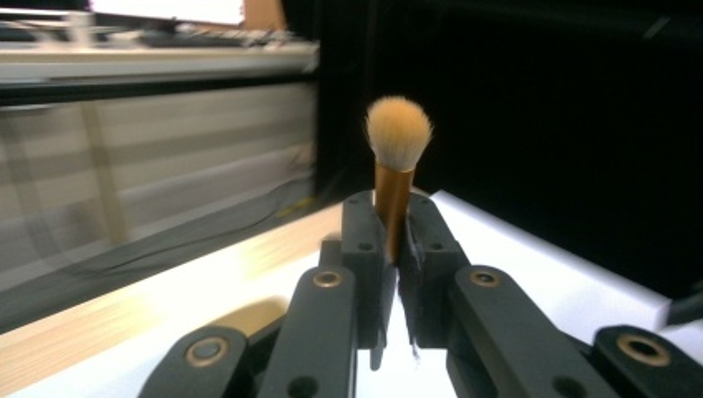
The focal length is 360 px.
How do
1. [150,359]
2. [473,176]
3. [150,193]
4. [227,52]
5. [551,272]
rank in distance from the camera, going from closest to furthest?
1. [150,359]
2. [551,272]
3. [473,176]
4. [227,52]
5. [150,193]

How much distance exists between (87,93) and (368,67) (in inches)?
37.38

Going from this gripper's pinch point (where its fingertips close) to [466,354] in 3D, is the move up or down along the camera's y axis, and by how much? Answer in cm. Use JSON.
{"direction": "down", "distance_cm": 2.3}

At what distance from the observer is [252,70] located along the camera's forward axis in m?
1.179

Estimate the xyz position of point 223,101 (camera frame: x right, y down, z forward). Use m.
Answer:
(-0.531, -0.401, 1.489)

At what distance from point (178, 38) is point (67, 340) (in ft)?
4.526

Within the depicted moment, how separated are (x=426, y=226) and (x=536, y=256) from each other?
56.4 cm

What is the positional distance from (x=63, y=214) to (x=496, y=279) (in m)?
1.580

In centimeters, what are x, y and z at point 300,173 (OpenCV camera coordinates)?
(-30.2, -15.1, 217.9)

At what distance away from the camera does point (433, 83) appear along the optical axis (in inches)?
48.79

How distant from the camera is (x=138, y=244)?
1474 mm

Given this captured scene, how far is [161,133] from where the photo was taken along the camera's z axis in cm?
135.0

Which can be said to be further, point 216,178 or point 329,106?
point 216,178

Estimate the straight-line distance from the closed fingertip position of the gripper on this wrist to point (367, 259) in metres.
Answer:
0.038

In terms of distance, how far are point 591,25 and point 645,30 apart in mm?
113

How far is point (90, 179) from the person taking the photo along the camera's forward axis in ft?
4.028

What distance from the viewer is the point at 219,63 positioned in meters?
1.301

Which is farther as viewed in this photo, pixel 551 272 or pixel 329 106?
pixel 329 106

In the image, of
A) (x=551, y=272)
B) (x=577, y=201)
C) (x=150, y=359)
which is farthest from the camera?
(x=577, y=201)

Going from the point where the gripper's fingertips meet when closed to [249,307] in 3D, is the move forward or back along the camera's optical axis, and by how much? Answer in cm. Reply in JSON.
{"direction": "forward", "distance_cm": 15.5}

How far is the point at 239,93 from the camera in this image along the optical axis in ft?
5.039

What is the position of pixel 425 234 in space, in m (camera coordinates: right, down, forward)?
(0.017, 0.008, 0.082)

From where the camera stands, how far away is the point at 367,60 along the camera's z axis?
140.0 cm

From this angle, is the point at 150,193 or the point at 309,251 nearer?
the point at 309,251

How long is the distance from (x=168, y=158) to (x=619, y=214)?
152.7 centimetres

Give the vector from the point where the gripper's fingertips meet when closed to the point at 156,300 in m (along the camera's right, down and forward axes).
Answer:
(-0.237, 0.113, 0.303)

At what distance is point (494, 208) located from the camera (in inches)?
46.99
